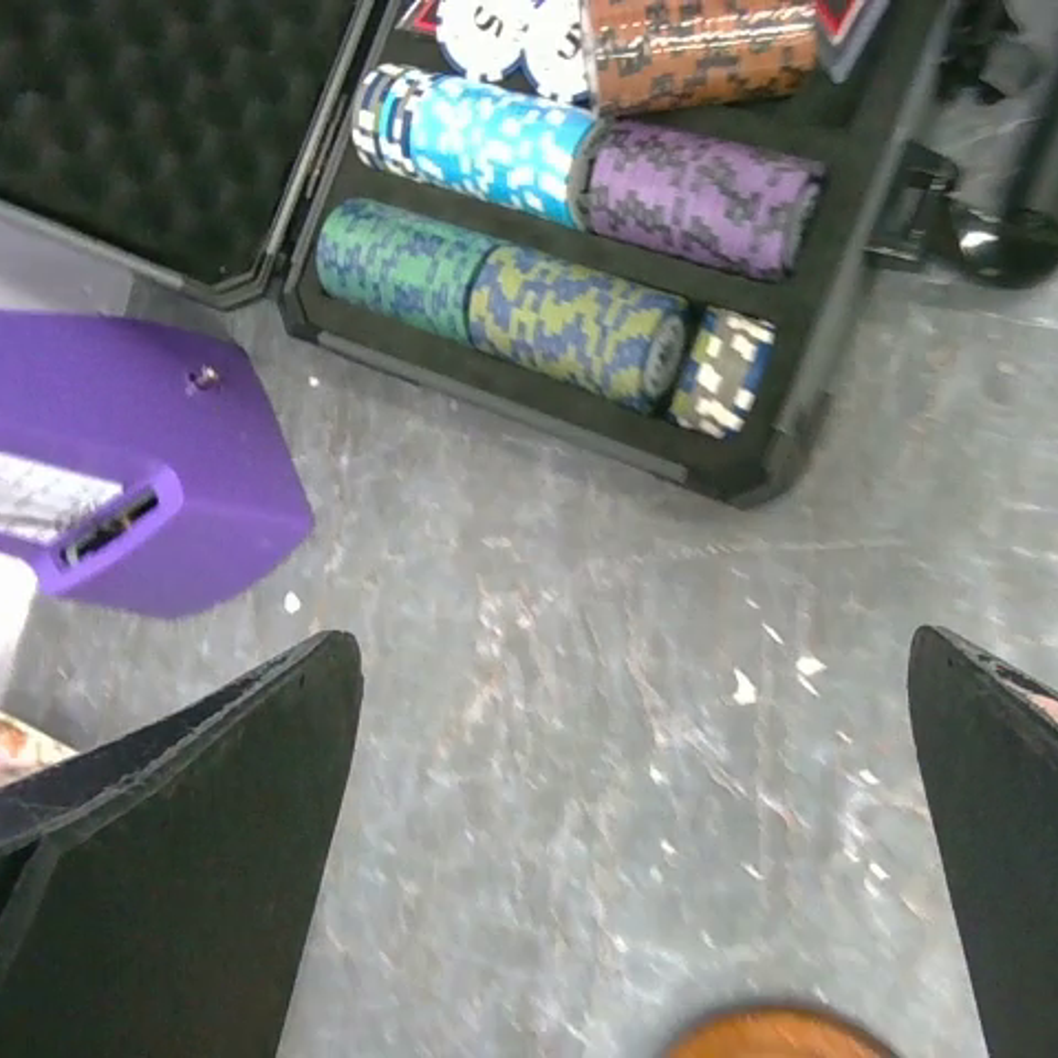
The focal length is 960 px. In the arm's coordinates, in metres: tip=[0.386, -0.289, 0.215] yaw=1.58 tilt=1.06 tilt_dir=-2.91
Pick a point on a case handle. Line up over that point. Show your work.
Case handle: at (1006, 247)
Where the gripper would land: (844, 656)
Gap right in the image ≈ 0.060 m
Gap up in the image ≈ 0.128 m
Image right, in the arm's axes = (cos(yaw), sin(yaw)) = (cos(1.58), sin(1.58)) = (-0.009, 1.000)
Image up, in the arm's axes = (-sin(yaw), cos(yaw)) = (-1.000, -0.009)
Move = gap right · image right + gap up · image up = 0.060 · (-0.009, 1.000) + 0.128 · (-1.000, -0.009) = (-0.129, 0.059) m
New position = tip + move = (0.386, -0.289) + (-0.129, 0.059) = (0.257, -0.230) m
Distance to move = √((-0.129)² + 0.059²) = 0.142 m
Lined up already (within 0.02 m)? 0.142 ≥ 0.02, so no
